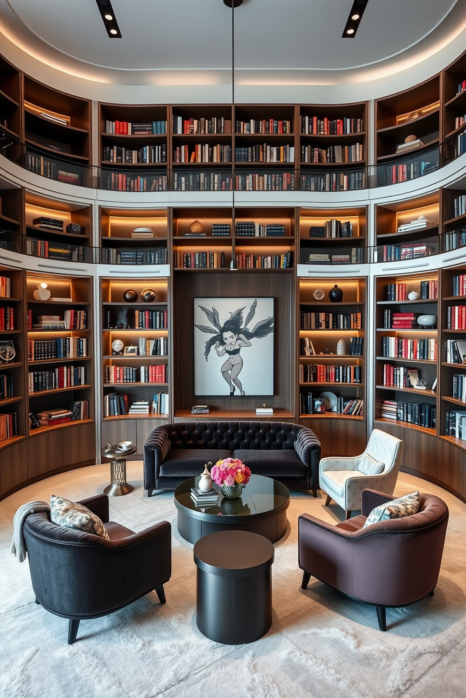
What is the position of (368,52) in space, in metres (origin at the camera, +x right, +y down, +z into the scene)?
(1.81, -3.96, 5.73)

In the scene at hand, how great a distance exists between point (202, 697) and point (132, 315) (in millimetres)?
5291

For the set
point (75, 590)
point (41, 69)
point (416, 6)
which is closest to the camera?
point (75, 590)

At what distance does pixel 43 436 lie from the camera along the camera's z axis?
5.75m

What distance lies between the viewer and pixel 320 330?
6.68 m

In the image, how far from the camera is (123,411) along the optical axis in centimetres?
655

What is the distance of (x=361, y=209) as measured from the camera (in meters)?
6.46

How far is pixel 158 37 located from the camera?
539cm

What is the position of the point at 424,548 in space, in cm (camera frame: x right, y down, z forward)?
(124, 129, 278)

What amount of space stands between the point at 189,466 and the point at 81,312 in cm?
292

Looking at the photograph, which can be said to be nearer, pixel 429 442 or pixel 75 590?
pixel 75 590

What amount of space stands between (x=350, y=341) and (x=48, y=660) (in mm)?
5485

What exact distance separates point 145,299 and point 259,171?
2.56 meters

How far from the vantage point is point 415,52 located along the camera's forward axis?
5.72 metres

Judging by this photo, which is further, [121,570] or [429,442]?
[429,442]

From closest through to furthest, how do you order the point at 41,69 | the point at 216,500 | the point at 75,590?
the point at 75,590 < the point at 216,500 < the point at 41,69

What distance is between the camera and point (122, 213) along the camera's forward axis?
661cm

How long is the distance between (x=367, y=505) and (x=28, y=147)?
5789 mm

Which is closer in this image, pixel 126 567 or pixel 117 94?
pixel 126 567

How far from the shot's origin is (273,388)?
6777 millimetres

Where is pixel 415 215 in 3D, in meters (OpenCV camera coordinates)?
(2.75, -2.01, 6.45)

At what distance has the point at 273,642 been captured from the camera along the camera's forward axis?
2.67 meters

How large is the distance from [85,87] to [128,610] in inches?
261
